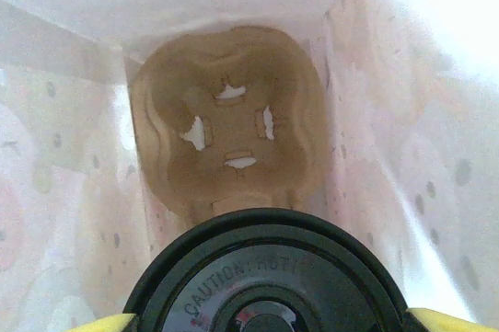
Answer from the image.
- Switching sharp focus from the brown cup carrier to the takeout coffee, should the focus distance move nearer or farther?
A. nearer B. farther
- A
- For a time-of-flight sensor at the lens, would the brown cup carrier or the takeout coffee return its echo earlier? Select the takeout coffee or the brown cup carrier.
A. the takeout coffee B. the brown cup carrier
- A
